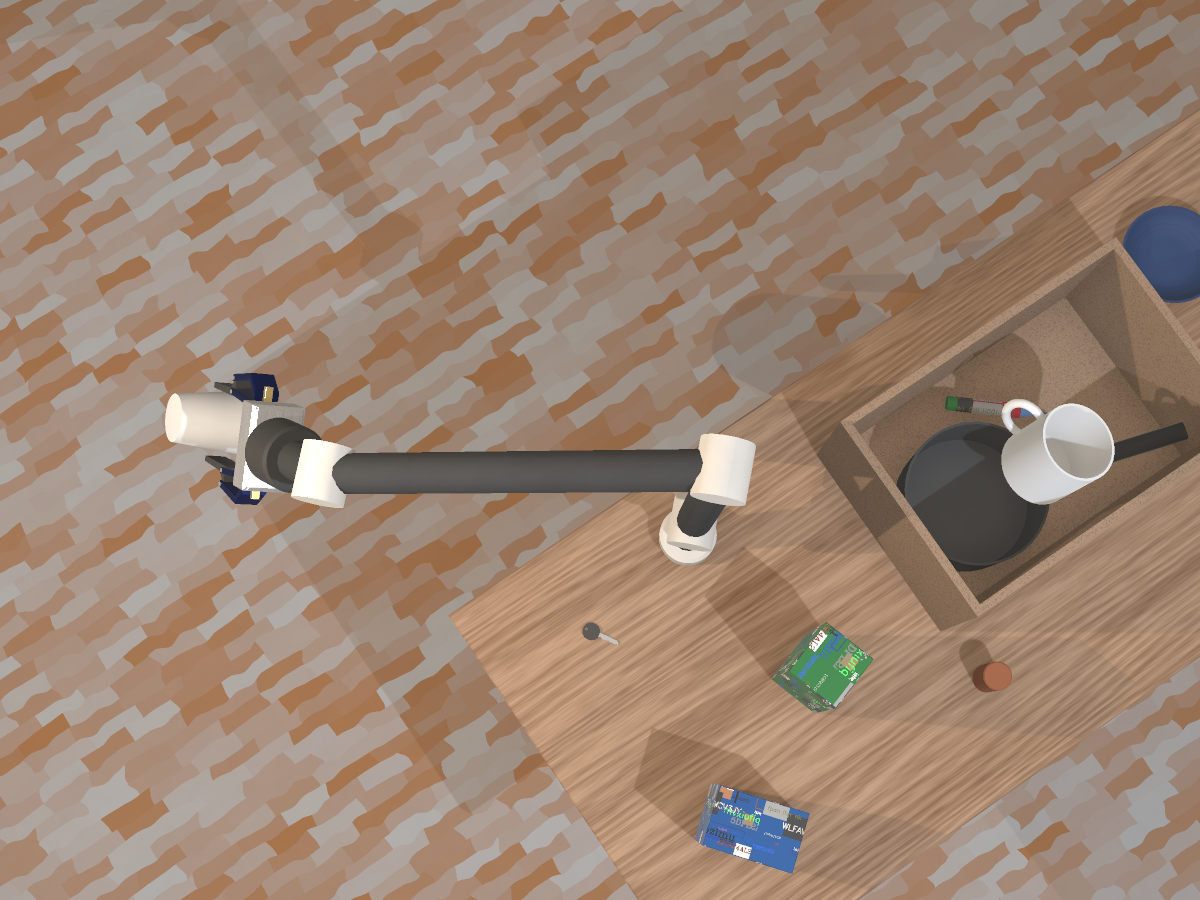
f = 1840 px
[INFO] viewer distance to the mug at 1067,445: 2.14 m
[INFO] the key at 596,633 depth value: 2.21 m
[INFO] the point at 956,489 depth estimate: 2.24 m
